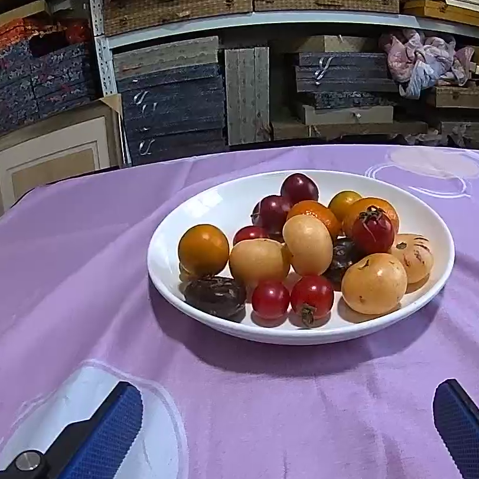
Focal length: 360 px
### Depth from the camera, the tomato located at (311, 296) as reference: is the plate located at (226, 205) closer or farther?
farther

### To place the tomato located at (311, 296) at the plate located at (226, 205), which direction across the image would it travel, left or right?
left

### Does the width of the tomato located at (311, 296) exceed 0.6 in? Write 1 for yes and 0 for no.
1

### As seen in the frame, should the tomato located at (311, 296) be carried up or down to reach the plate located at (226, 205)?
up

